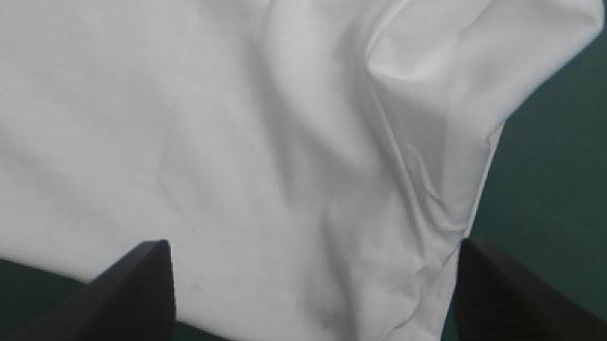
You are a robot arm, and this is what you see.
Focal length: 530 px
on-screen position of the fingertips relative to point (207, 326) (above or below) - above
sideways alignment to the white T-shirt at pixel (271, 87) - 1.8cm left
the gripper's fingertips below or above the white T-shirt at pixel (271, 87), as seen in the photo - below
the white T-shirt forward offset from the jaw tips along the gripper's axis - 14.3cm
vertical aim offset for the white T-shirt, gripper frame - 0.6cm up
